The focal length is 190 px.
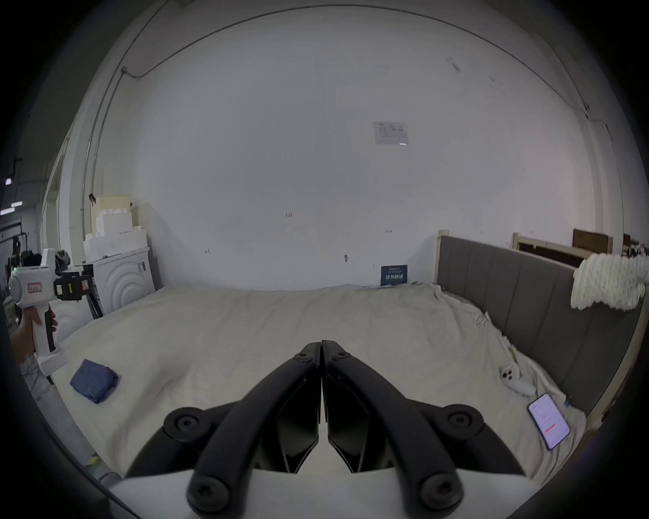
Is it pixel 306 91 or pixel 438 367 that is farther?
pixel 306 91

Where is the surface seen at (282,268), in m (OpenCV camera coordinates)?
(-0.273, 0.052, 1.216)

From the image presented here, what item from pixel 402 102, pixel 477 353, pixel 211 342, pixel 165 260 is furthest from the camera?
pixel 165 260

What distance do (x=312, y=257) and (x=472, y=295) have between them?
907 millimetres

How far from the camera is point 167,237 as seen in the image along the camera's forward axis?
1.23 m

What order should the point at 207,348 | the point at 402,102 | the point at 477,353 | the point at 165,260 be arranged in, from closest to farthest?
the point at 477,353, the point at 207,348, the point at 402,102, the point at 165,260

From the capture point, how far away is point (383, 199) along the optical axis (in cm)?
109.7

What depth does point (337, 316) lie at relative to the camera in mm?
797

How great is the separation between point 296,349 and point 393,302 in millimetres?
529

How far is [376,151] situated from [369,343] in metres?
1.06

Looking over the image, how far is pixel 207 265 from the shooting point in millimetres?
1247

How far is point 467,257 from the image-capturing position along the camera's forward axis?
2.421 ft

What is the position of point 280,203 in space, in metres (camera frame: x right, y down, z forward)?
(-0.275, -0.346, 1.135)

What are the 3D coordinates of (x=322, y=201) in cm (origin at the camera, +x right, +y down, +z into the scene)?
(-1.3, -34.9, 112.0)

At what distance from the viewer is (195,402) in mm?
329

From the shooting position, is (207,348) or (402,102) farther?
(402,102)

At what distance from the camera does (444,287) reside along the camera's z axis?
938mm

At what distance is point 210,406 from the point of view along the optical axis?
330mm

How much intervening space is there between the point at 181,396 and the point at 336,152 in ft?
4.36

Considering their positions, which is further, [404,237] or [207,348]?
[404,237]

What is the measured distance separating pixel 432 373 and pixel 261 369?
1.594 ft

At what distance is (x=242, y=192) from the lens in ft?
3.71

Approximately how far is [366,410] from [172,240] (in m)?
1.72
